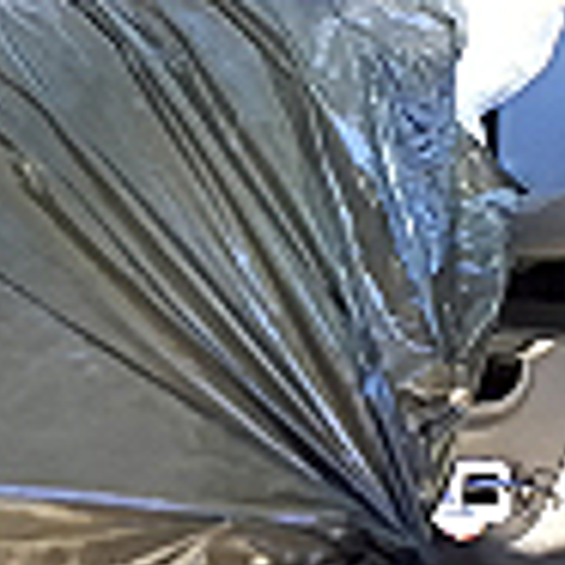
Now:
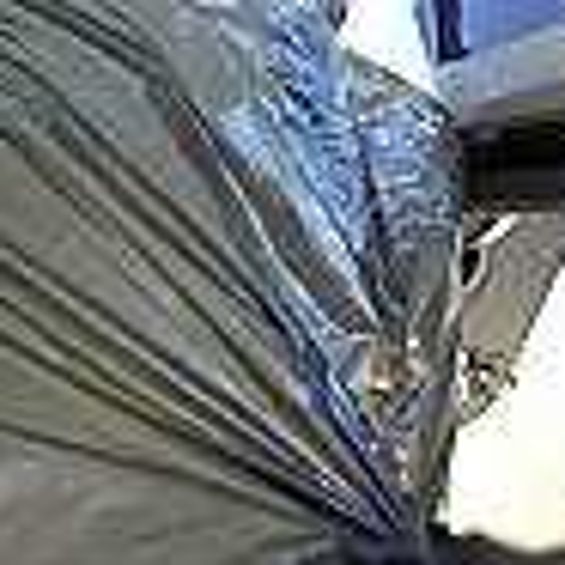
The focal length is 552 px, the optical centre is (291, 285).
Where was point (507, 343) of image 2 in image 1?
[549, 458]
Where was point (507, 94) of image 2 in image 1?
out of view
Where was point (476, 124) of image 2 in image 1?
[534, 253]
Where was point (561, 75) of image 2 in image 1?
out of view
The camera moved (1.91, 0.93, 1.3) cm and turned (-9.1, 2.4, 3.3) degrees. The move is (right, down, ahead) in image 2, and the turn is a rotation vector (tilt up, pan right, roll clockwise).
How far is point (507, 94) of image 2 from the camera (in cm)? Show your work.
Same point in image 1: out of view, so can't triangulate
Estimated depth ≈ 23.3 cm
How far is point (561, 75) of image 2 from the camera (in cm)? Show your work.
Same point in image 1: out of view, so can't triangulate
Estimated depth ≈ 21.0 cm
